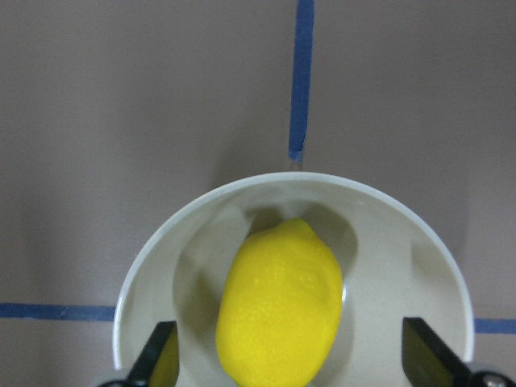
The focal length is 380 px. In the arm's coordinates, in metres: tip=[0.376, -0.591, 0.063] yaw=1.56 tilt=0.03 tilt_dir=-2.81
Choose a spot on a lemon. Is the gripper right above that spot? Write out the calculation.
Lemon: at (282, 297)
Where the gripper would land: (286, 321)
Gap right in the image ≈ -0.001 m
Gap up in the image ≈ 0.010 m
Image right, in the arm's axes = (cos(yaw), sin(yaw)) = (cos(1.56), sin(1.56)) = (0.011, 1.000)
Image up, in the arm's axes = (-sin(yaw), cos(yaw)) = (-1.000, 0.011)
Move = gap right × image right + gap up × image up = -0.001 × (0.011, 1.000) + 0.010 × (-1.000, 0.011) = (-0.010, -0.001) m
Goal = tip + move = (0.376, -0.591) + (-0.010, -0.001) = (0.366, -0.592) m
Distance to move = √((-0.010)² + (-0.001)²) = 0.010 m
Lined up (within 0.02 m)? 0.010 < 0.02, so yes
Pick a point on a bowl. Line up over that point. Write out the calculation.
Bowl: at (400, 272)
Where the gripper would land: (286, 321)
Gap right in the image ≈ 0.061 m
Gap up in the image ≈ 0.013 m
Image right, in the arm's axes = (cos(yaw), sin(yaw)) = (cos(1.56), sin(1.56)) = (0.011, 1.000)
Image up, in the arm's axes = (-sin(yaw), cos(yaw)) = (-1.000, 0.011)
Move = gap right × image right + gap up × image up = 0.061 × (0.011, 1.000) + 0.013 × (-1.000, 0.011) = (-0.012, 0.061) m
Goal = tip + move = (0.376, -0.591) + (-0.012, 0.061) = (0.364, -0.530) m
Distance to move = √((-0.012)² + 0.061²) = 0.062 m
Lined up before the move (within 0.02 m)? 0.062 ≥ 0.02, so no
